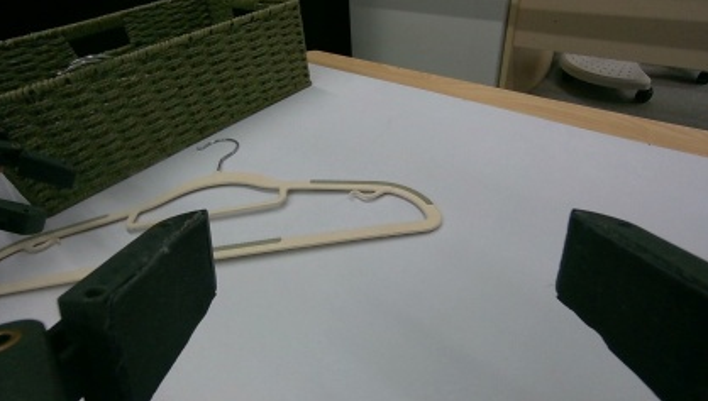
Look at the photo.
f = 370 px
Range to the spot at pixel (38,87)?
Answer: The depth is 32.9 centimeters.
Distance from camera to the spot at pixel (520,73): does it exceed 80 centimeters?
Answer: Yep
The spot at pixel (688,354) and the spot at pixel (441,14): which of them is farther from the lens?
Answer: I think the spot at pixel (441,14).
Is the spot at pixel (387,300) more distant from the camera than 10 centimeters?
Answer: Yep
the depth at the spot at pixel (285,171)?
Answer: 39.1 centimeters, roughly.
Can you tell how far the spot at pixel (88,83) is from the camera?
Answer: The depth is 35.6 centimeters.
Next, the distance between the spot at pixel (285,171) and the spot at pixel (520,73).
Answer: It comes to 148.8 centimeters.
